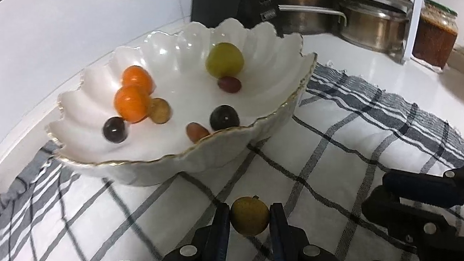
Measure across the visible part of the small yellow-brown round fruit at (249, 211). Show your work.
Physical size ≈ 2.3 cm
Edge pixels: (248, 196), (251, 237)
Apparent size = √((251 - 248)² + (237 - 196)²) = 41 px
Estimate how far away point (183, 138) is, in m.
0.209
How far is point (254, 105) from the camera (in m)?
0.229
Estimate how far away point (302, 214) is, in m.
0.154
